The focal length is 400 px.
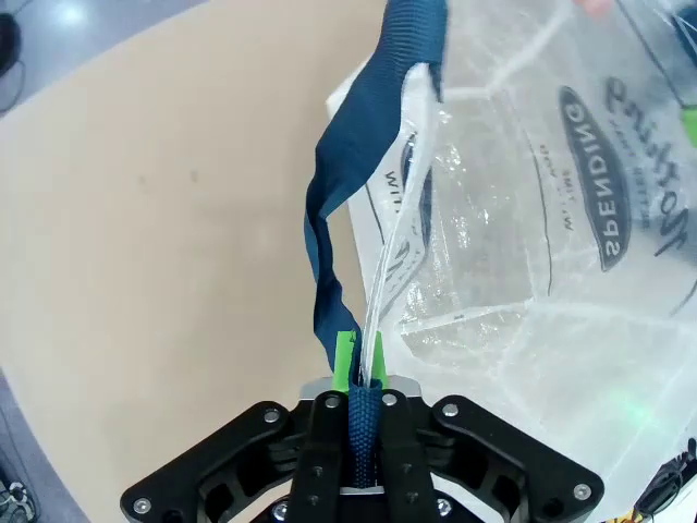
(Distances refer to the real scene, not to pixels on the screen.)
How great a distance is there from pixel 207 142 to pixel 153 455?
0.37 metres

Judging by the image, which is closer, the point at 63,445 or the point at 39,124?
the point at 39,124

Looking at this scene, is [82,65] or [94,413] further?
[94,413]

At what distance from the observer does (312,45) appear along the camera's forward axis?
36.3 cm

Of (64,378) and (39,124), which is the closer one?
(39,124)

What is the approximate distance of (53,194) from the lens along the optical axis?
1.175 feet

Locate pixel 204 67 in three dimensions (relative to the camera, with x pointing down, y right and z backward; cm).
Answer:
(-20.7, -15.0, -35.7)

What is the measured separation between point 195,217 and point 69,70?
10.36 inches

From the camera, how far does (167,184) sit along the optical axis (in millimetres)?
369

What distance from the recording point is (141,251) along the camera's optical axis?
1.227 ft

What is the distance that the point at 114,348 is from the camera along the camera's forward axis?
383 millimetres

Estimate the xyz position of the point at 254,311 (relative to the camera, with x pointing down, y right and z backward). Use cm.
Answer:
(4.5, -9.5, -38.9)

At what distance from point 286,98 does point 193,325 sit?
250mm

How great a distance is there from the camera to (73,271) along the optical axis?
0.37 metres

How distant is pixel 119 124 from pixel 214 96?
0.11 meters

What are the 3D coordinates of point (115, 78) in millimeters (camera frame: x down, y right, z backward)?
(-207, -257, -350)

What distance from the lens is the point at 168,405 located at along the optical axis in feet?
1.29

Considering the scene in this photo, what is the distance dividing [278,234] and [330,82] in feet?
0.54

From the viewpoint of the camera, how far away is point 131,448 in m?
0.40

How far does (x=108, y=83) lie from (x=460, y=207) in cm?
40.7

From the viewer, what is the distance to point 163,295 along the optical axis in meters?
0.38
